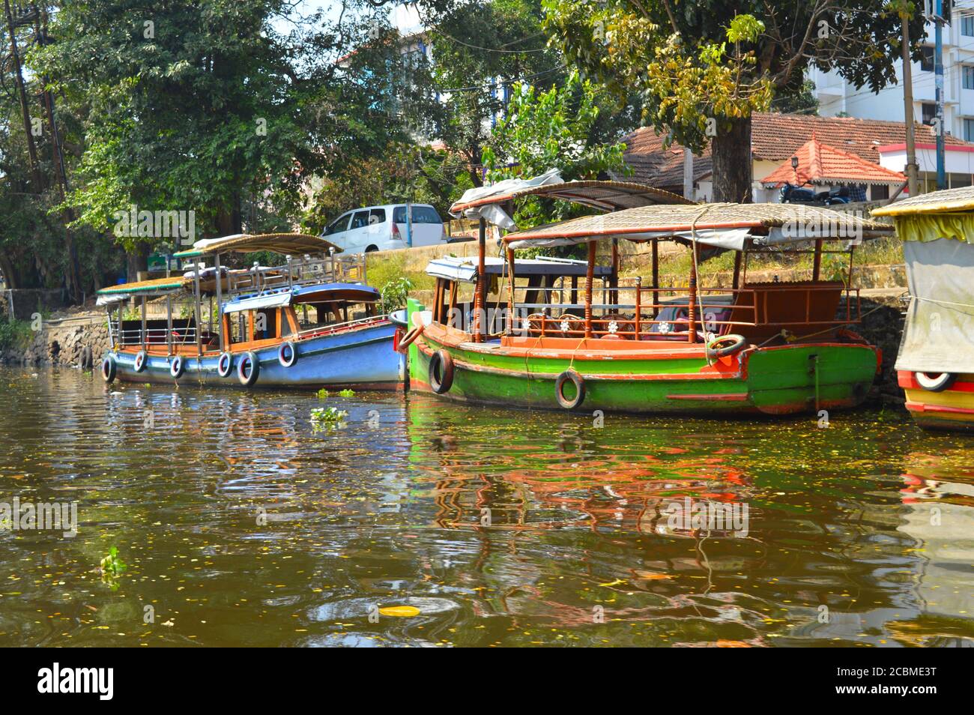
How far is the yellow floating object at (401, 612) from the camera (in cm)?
566.4
